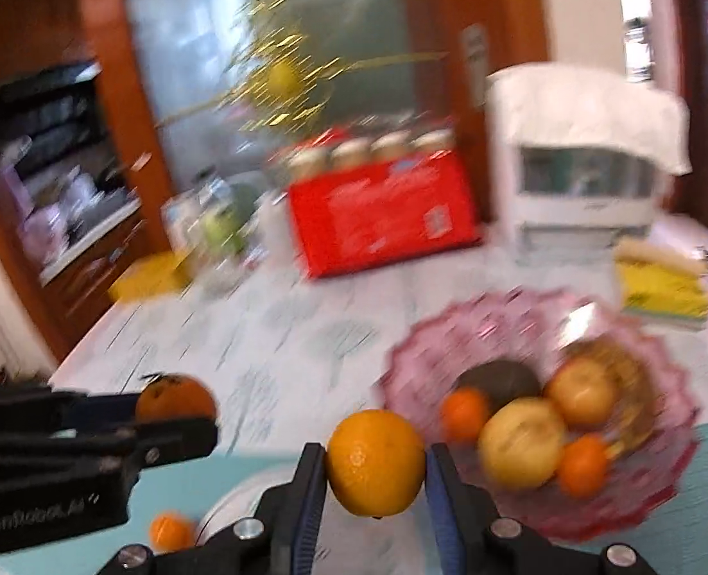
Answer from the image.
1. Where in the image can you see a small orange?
(172, 531)
